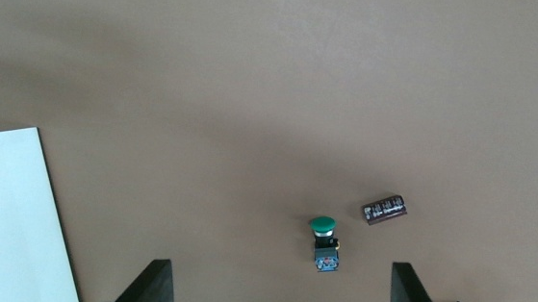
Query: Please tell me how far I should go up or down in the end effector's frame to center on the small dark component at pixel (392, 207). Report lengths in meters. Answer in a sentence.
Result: For the arm to point straight at the small dark component at pixel (392, 207), its up/down shift in the gripper's frame is 0.092 meters down.
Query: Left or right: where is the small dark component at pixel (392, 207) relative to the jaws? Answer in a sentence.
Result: Horizontally, the small dark component at pixel (392, 207) is offset from the gripper to the right.
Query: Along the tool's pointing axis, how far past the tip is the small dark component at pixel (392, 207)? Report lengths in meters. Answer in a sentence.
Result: Only counting the approach direction, the small dark component at pixel (392, 207) is forward of the fingertip plane by 0.385 meters.
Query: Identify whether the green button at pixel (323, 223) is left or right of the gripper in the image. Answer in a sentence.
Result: To grasp the green button at pixel (323, 223), the jaws have to slide right.
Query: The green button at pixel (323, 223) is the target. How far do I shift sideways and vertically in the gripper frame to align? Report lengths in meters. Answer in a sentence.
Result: The sideways and vertical offset from the gripper's axis to the green button at pixel (323, 223) is 0.035 meters right and 0.120 meters down.
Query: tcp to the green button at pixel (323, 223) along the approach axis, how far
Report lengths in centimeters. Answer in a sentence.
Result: For the fingertips to be even with the green button at pixel (323, 223), the arm must advance 39.3 centimeters.
